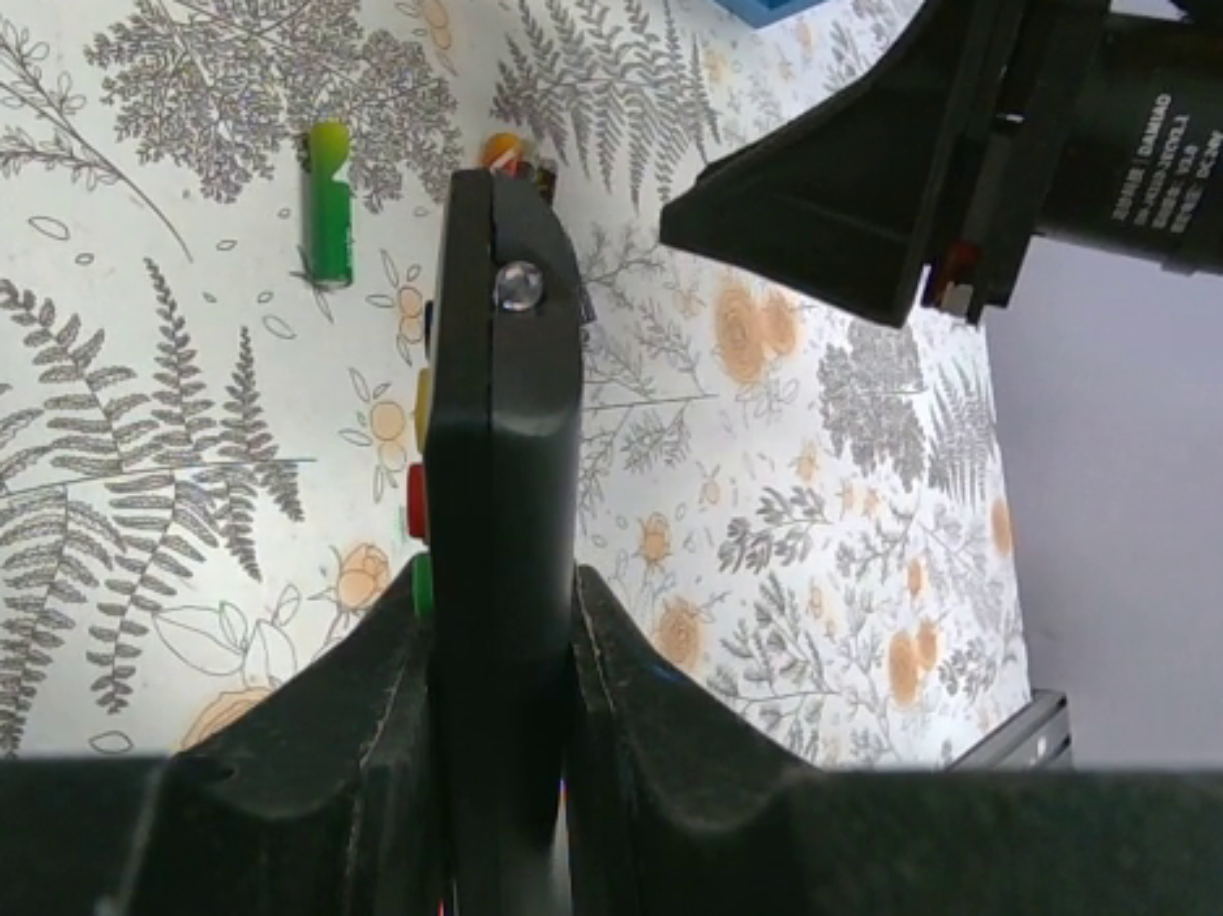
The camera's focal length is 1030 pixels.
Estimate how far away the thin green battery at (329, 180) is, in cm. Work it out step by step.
True size ~ 4.3 cm
Edge pixels: (328, 123), (331, 285)
Size in the image = sqrt((331 - 328)**2 + (285 - 123)**2) = 162 px
Distance = focal length * true size / size in the image = 1030 * 4.3 / 162 = 27.3 cm
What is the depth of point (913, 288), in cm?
26.9
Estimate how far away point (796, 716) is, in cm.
44.3
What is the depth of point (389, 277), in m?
0.288
